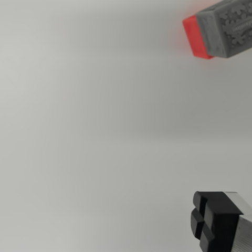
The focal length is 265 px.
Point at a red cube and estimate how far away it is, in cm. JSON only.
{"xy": [195, 36], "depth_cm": 35.4}
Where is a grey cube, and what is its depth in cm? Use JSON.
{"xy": [230, 26], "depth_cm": 28.6}
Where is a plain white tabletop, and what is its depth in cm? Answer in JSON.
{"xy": [77, 115], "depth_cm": 43.0}
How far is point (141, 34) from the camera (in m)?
0.389
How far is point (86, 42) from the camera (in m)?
0.393
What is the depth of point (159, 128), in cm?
43.5
